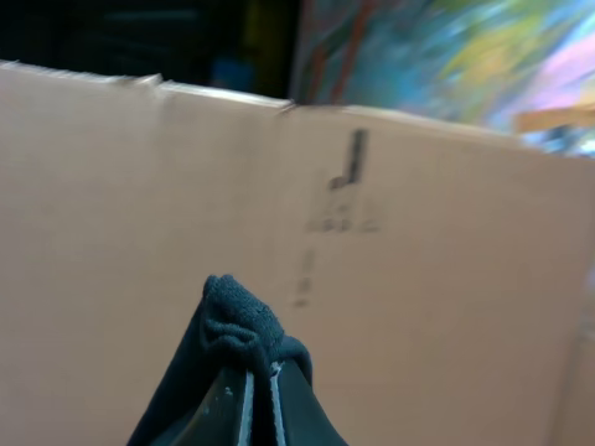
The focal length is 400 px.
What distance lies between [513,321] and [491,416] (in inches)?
7.43

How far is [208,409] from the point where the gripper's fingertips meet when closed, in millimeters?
32

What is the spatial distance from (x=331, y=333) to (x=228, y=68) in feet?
6.03

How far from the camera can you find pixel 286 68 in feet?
7.12

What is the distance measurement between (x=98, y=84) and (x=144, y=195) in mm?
106

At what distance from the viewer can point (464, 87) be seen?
1080 millimetres

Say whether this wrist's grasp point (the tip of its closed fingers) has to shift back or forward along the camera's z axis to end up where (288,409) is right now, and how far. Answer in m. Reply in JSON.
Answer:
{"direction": "back", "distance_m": 0.031}

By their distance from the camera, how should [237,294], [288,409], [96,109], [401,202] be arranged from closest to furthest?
1. [288,409]
2. [237,294]
3. [96,109]
4. [401,202]

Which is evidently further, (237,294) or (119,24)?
(119,24)

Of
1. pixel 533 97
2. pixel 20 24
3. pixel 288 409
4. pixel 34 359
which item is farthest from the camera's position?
pixel 20 24

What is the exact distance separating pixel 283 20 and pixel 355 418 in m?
2.04

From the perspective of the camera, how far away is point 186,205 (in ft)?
1.31

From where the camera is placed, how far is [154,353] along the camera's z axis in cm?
42.2

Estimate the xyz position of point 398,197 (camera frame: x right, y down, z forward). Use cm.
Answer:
(12.8, -3.3, 52.8)

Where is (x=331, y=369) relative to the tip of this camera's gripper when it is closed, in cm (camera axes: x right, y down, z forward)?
(5.4, 16.5, 45.5)

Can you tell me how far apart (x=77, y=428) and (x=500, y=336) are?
64.7 centimetres

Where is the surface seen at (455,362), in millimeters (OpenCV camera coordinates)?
(252, 224, 666)

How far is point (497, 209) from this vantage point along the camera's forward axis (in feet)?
2.05

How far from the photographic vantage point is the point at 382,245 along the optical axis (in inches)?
21.12

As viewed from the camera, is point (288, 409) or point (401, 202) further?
point (401, 202)

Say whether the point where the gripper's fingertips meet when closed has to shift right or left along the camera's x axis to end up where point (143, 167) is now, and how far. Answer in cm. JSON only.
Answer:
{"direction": "left", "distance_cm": 13.8}

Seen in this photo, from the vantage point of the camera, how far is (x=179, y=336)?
0.43m

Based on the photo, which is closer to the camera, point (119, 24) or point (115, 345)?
point (115, 345)

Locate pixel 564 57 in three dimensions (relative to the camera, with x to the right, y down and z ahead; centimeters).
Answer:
(53.7, -33.5, 85.4)

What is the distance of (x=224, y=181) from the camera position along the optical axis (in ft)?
1.36

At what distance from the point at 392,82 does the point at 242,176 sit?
108.1cm

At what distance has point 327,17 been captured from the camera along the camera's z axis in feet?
5.78
